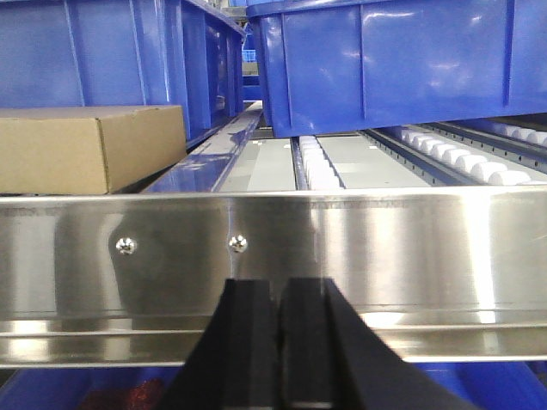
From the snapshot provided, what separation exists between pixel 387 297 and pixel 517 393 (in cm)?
66.0

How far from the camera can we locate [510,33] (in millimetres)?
519

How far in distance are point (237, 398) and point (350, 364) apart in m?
0.020

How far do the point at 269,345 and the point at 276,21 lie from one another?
51.8 cm

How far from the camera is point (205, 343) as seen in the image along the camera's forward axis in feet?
0.287

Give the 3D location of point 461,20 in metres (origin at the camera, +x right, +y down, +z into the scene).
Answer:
(0.227, -0.224, 0.513)

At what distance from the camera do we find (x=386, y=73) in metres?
0.542

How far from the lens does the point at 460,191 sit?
0.207 meters

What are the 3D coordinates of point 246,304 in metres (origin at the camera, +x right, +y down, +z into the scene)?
(-0.006, 0.023, 0.098)

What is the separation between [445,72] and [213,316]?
54.4cm

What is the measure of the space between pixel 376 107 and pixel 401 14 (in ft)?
0.377

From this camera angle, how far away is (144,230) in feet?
0.707

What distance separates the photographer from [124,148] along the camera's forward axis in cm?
26.9

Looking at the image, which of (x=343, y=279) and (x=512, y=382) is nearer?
(x=343, y=279)

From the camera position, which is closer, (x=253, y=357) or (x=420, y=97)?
(x=253, y=357)

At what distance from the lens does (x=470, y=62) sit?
54.0cm

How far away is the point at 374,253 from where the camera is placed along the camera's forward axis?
216 millimetres

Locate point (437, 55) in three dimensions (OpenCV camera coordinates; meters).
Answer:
(0.209, -0.191, 0.540)

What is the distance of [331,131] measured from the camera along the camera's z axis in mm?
576

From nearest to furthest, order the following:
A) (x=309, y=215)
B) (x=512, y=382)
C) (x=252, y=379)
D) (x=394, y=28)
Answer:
(x=252, y=379) < (x=309, y=215) < (x=394, y=28) < (x=512, y=382)

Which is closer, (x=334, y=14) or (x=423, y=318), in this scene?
(x=423, y=318)

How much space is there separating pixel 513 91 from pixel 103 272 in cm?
54.1

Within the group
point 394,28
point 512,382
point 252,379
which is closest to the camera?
point 252,379
